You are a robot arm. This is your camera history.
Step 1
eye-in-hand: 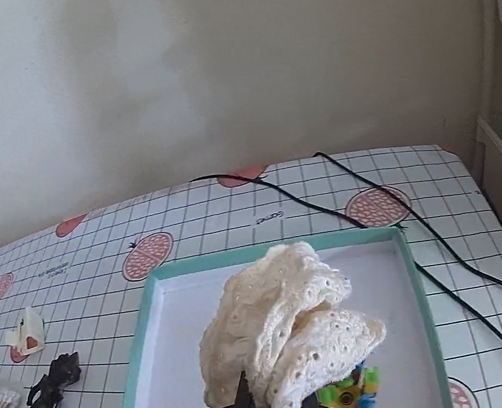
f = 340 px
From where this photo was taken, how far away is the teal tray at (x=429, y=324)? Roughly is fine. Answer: Approx. 0.19 metres.
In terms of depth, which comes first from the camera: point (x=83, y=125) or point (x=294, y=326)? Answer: Point (x=294, y=326).
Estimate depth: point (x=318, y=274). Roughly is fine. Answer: Approx. 0.11 metres.
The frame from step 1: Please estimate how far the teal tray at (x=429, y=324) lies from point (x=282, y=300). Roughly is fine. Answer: Approx. 0.15 metres.
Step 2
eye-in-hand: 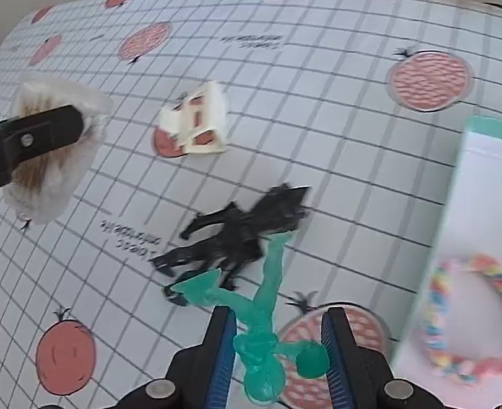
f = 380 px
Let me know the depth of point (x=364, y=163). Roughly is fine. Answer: Approx. 0.24 metres.
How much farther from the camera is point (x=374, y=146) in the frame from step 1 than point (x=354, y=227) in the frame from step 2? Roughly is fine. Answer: 0.26 metres.
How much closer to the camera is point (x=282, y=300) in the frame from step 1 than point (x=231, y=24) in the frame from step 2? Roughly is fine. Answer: 0.27 metres.
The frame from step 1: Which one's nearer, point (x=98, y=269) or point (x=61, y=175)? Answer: Point (x=98, y=269).
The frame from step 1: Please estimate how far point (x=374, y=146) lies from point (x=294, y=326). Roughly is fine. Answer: Approx. 0.44 metres.
